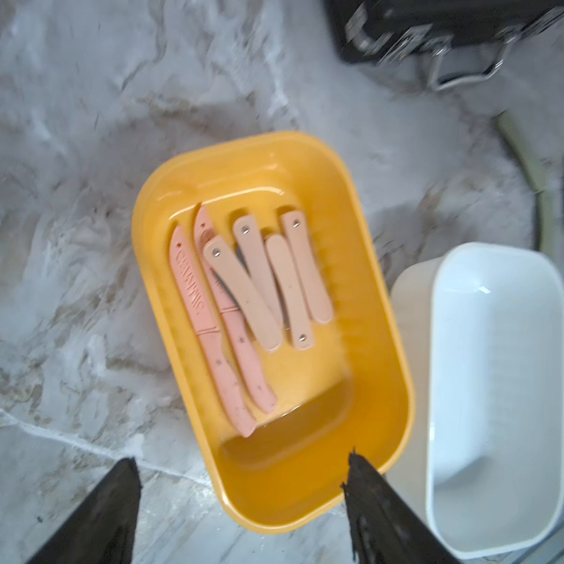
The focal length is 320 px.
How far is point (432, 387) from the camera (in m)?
0.247
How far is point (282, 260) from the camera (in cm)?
28.2
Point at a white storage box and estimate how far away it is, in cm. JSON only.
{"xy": [478, 474], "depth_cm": 34.2}
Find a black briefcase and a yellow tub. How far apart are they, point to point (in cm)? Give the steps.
Black briefcase: at (381, 30), depth ≈ 27.0 cm
Yellow tub: at (340, 386), depth ≈ 29.7 cm
Difference in the image plane ≈ 29.3 cm
Depth difference = 29.7 - 27.0 = 2.7 cm
Total distance = √(difference in the image plane² + depth difference²) = √(29.3² + 2.7²) = 29.4 cm
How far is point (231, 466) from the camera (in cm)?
25.9
